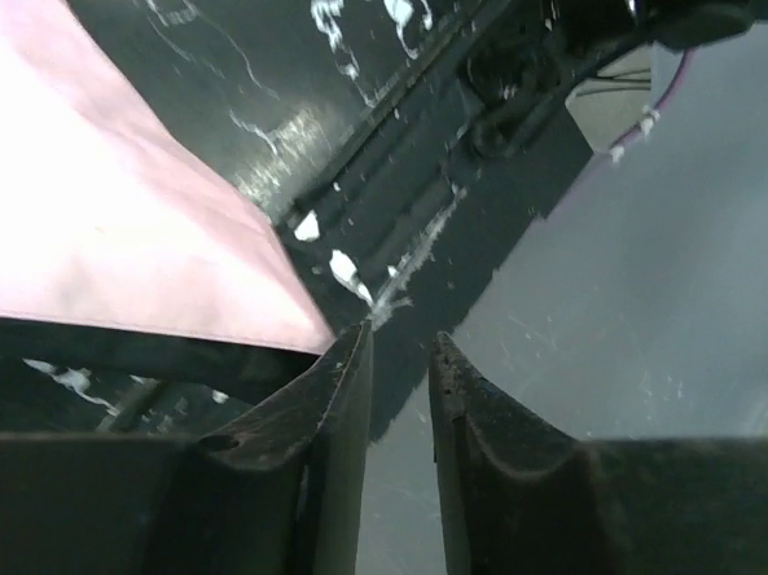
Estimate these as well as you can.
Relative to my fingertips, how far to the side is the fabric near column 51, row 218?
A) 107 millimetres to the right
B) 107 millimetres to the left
B
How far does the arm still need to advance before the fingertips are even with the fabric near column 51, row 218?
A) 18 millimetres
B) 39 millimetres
B
